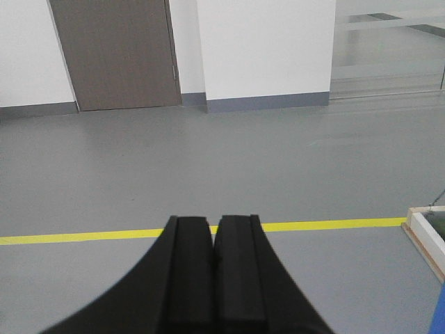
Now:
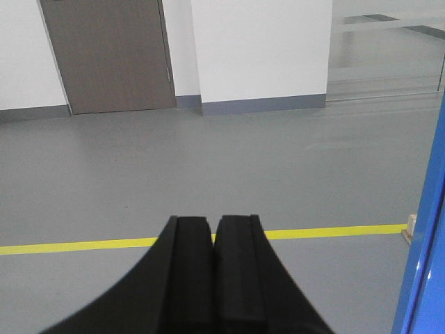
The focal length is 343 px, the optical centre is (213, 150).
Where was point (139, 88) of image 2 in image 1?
[145, 86]
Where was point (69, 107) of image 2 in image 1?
[77, 104]
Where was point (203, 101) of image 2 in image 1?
[208, 98]
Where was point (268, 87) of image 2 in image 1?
[272, 85]
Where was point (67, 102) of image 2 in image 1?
[74, 99]
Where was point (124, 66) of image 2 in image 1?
[130, 64]
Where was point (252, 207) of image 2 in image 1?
[255, 200]
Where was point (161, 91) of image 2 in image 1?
[167, 89]
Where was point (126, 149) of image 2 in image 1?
[133, 144]
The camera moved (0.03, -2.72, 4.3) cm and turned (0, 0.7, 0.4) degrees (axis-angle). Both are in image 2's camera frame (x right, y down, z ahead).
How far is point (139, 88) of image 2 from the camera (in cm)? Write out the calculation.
Match in image 1: (145, 86)
Lens distortion: small
Corrected for the turn = (145, 86) rotated by (0, -0.7, -0.4) degrees = (140, 86)
Shift in y = 86 - 88 = -2 px, too small to triangulate
Depth by eye ≈ 283.4 cm
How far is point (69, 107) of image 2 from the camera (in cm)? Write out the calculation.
Match in image 1: (77, 104)
Lens distortion: small
Corrected for the turn = (77, 104) rotated by (0, -0.7, -0.4) degrees = (72, 105)
Shift in x = 72 - 69 = 3 px, too small to triangulate
Depth by eye ≈ 292.3 cm
